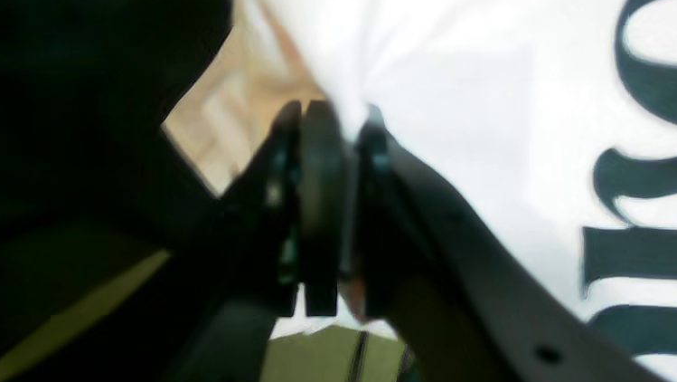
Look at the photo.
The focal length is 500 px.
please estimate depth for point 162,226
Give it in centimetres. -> 28.2 centimetres.
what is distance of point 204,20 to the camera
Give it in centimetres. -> 22.3 centimetres, roughly.
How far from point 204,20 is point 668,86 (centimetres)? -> The distance is about 18.3 centimetres.
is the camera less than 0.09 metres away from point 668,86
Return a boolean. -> false
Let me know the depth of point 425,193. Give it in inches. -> 3.5 inches from the camera.
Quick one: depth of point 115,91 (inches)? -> Approximately 10.1 inches.
